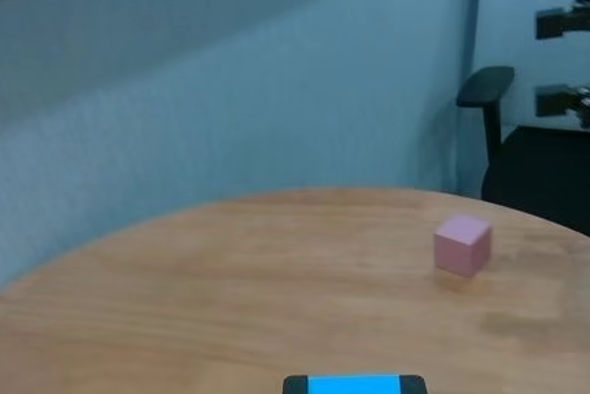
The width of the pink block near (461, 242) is 4.2 centimeters.
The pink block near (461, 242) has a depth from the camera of 37.2 centimeters.
